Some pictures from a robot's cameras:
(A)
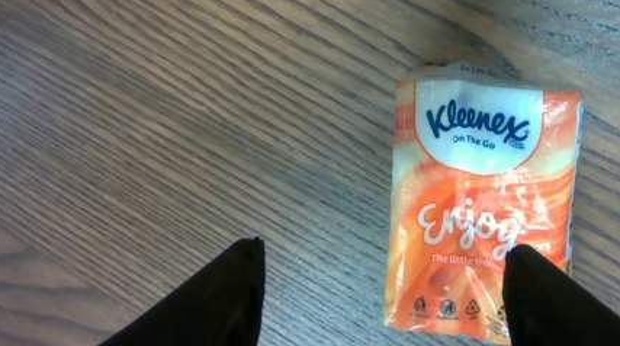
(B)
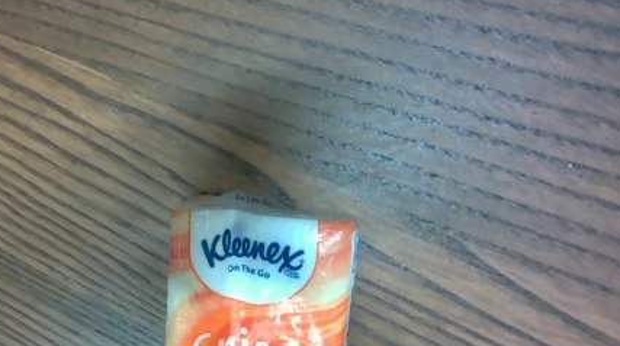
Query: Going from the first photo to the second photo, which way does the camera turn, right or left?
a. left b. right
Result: b
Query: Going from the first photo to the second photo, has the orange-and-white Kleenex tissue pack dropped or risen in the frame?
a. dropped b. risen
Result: a
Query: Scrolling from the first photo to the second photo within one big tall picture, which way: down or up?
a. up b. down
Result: a
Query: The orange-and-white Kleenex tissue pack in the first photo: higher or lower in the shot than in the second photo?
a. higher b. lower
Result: a
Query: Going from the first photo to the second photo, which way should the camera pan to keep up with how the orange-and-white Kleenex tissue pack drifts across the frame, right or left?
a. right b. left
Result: b
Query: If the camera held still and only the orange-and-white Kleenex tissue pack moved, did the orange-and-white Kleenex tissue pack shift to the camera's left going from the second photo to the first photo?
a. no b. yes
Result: a
